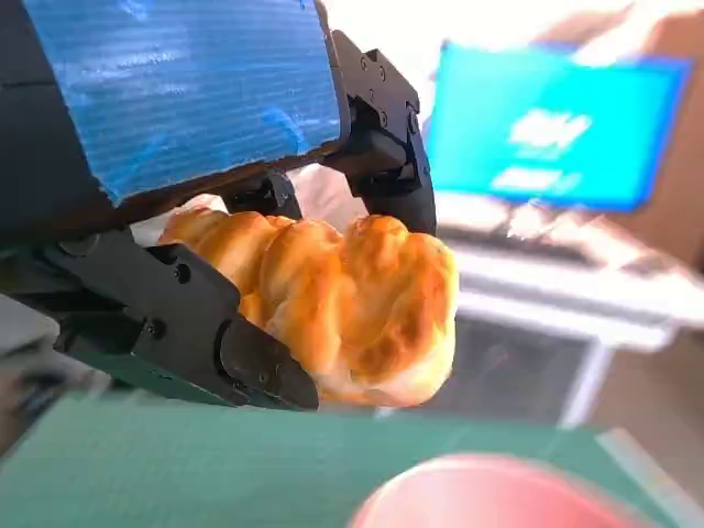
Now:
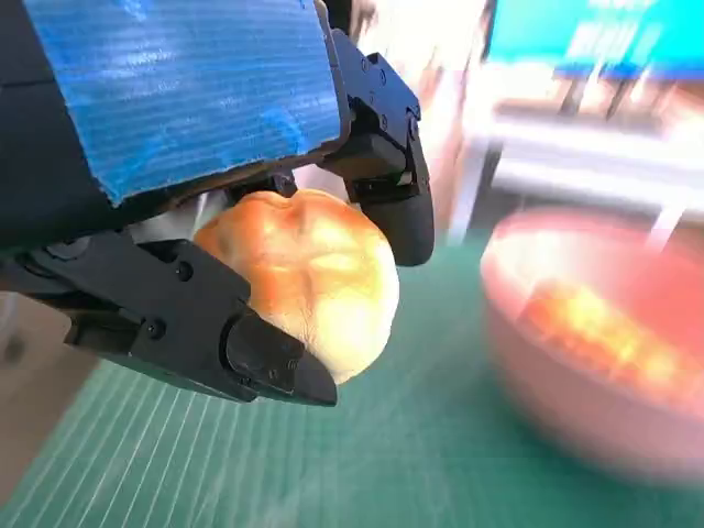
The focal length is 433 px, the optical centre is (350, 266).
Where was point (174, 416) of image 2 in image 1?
out of view
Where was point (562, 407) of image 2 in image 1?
out of view
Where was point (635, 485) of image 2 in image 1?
out of view
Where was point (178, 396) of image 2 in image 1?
out of view
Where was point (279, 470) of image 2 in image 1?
out of view
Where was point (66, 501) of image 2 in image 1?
out of view
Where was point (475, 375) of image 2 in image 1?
out of view
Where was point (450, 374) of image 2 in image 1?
out of view
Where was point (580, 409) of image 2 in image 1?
out of view
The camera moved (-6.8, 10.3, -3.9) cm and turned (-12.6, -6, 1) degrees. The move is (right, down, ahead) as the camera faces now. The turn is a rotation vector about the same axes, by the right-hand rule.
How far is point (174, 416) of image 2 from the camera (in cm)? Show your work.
Match in image 1: out of view, so can't triangulate
Depth by eye ≈ 24.6 cm
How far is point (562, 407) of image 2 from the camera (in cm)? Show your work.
Match in image 1: out of view, so can't triangulate
Depth by eye ≈ 20.9 cm
